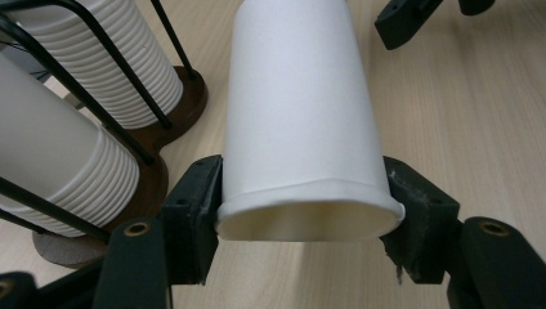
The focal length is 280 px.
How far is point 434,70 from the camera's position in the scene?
0.779ft

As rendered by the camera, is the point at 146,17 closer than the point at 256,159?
No

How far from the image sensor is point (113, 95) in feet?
0.719

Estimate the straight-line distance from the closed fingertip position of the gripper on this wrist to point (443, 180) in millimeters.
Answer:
120

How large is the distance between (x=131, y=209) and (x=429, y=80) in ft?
0.837

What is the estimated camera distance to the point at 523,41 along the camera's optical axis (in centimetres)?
23.7

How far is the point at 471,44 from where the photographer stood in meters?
0.247

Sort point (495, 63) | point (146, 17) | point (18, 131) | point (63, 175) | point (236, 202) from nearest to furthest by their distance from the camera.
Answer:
point (236, 202)
point (18, 131)
point (63, 175)
point (495, 63)
point (146, 17)

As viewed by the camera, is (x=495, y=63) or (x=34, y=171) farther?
(x=495, y=63)

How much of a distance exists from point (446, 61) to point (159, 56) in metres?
0.246

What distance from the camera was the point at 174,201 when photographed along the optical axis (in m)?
0.069

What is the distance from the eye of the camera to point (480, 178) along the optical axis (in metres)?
0.175

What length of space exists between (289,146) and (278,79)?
0.067 ft

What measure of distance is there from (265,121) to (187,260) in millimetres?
40

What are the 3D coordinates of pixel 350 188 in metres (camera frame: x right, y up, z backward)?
(0.017, -0.007, -0.062)

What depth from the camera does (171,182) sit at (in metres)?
0.222

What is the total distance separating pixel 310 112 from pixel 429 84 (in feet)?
0.672

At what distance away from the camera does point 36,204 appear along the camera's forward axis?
14.1 centimetres

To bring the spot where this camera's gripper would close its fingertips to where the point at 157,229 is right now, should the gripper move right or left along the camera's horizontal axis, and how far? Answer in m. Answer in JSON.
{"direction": "left", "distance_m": 0.036}

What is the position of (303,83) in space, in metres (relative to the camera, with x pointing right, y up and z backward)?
(0.008, 0.019, -0.074)

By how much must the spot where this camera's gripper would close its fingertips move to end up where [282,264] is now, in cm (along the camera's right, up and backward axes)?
(-0.4, -5.9, -5.5)

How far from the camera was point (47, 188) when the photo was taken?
15.8 cm

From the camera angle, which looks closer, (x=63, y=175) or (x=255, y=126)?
(x=255, y=126)

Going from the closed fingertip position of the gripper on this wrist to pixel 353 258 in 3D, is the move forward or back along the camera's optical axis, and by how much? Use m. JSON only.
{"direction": "forward", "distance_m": 0.049}

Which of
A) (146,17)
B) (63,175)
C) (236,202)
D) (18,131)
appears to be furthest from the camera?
(146,17)

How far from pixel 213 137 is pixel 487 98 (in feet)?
0.717

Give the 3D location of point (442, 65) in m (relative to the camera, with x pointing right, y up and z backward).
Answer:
(0.146, 0.078, -0.239)
